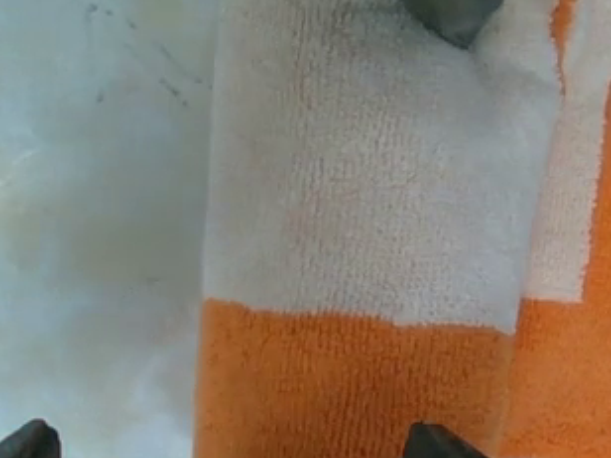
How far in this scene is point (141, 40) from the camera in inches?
8.62

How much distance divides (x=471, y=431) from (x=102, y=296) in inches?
3.93

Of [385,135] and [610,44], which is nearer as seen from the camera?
[385,135]

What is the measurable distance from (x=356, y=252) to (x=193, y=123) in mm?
66

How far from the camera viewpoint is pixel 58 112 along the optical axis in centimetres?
21.6

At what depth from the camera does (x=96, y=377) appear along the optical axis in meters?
0.225

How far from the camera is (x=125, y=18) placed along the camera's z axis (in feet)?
0.713

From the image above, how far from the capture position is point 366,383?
0.600 ft

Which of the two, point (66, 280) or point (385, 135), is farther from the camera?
point (66, 280)

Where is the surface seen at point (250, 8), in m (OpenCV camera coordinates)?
(-0.012, -0.045, 0.182)

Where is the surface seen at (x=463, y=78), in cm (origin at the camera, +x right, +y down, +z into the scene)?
(3.2, -3.1, 18.4)

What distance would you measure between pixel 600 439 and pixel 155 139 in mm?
143

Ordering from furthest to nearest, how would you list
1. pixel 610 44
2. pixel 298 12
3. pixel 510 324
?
pixel 610 44 → pixel 510 324 → pixel 298 12

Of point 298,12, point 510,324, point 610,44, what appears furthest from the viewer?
point 610,44

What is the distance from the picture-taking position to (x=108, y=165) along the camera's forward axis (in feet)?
0.721

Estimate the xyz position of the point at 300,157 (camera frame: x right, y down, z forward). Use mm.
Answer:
(-1, -14, 180)

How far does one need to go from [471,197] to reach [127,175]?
0.088m

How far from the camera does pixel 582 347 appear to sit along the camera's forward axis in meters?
0.226

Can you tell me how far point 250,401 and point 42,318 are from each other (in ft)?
0.224

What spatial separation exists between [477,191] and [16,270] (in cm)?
11.6

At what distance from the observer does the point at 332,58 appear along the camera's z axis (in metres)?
0.177

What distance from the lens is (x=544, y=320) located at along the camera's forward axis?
0.223m
